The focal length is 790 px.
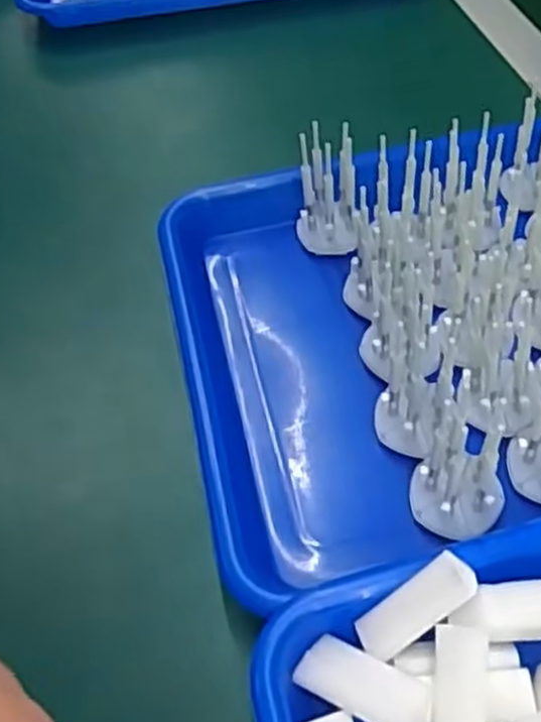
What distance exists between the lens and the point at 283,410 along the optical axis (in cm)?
38.7

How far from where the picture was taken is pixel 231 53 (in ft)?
1.947

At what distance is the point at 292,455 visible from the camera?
37.5 cm

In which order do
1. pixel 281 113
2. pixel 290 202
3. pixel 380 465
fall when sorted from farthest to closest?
pixel 281 113, pixel 290 202, pixel 380 465

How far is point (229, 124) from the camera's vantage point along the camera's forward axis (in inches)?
22.24

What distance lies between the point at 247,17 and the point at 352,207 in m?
0.289

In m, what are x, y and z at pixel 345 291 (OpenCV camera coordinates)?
(0.041, -0.038, 0.416)

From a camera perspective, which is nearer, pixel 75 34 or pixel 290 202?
pixel 290 202

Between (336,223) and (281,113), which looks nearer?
(336,223)

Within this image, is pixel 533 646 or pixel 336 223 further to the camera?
pixel 336 223

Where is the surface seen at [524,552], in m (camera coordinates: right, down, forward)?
(0.098, 0.072, 0.300)

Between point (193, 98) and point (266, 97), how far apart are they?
54 millimetres

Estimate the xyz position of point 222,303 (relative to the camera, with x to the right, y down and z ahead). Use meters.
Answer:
(-0.025, -0.033, 0.429)

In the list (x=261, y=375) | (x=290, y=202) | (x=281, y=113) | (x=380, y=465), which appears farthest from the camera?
(x=281, y=113)

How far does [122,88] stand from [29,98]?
68mm

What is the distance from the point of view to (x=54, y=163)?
551 mm

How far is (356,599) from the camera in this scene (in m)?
0.298

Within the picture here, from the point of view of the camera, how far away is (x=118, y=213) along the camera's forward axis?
52.1 centimetres

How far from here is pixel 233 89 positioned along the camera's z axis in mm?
578

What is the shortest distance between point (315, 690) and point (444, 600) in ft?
0.177

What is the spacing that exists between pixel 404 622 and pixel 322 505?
80mm

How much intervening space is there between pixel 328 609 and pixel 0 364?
0.233 metres

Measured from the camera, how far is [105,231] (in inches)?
20.10
